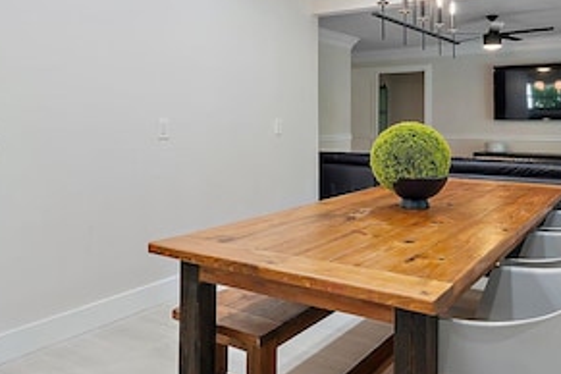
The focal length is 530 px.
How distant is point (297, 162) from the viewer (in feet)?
15.6

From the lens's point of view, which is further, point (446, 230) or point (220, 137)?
point (220, 137)

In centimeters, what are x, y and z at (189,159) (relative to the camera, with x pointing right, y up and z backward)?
(-60, 21, -371)

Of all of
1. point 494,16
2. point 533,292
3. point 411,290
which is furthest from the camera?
point 494,16

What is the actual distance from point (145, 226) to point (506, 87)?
20.4 ft

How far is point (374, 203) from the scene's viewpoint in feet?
8.27

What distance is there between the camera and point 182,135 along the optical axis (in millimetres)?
3642

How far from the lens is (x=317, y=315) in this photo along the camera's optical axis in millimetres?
1955

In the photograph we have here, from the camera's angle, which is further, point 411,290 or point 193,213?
point 193,213

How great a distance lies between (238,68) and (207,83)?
34 centimetres

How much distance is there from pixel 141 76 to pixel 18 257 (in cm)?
121

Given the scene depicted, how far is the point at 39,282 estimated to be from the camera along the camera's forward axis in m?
2.99

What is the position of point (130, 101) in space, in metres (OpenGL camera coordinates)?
(-0.90, 0.54, -3.28)

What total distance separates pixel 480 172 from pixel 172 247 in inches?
126

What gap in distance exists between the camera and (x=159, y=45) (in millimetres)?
3390

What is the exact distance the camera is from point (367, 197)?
2.70 metres

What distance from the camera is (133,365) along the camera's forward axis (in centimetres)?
278

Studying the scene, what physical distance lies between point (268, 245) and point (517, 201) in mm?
1443

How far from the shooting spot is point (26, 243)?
290 centimetres

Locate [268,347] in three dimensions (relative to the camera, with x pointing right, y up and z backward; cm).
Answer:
(-3, -50, -179)

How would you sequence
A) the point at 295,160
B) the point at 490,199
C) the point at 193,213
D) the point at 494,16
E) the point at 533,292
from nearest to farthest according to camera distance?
1. the point at 533,292
2. the point at 490,199
3. the point at 193,213
4. the point at 295,160
5. the point at 494,16

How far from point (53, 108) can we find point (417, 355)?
7.65 ft

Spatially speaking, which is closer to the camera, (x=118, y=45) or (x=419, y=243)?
(x=419, y=243)
